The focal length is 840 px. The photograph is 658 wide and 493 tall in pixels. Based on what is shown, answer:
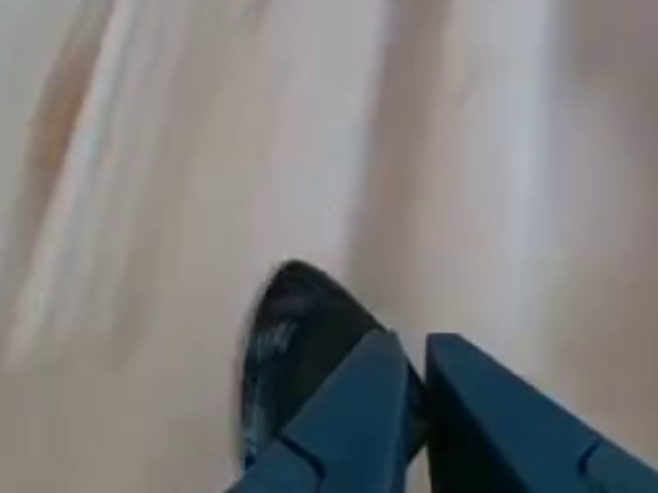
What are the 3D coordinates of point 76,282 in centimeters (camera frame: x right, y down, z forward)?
(-6.5, 0.9, 21.7)

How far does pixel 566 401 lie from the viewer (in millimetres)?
164

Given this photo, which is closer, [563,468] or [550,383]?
[563,468]

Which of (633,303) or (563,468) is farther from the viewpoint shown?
(633,303)

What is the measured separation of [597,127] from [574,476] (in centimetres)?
13.3

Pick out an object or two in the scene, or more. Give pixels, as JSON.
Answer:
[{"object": "plate", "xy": [290, 354]}]

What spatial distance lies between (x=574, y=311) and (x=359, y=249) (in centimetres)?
5.0

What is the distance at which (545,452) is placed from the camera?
72 mm

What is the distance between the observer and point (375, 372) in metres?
0.091

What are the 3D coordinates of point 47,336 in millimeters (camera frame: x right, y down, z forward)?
(-71, 23, 213)

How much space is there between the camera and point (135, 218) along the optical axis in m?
0.220

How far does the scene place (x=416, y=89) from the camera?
0.206m

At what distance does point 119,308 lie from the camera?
209mm

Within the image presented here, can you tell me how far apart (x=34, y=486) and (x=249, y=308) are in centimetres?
6.5

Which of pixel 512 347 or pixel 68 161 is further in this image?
pixel 68 161

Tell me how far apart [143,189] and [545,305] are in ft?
0.360

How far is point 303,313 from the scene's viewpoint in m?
0.187

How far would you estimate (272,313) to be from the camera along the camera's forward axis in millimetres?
190
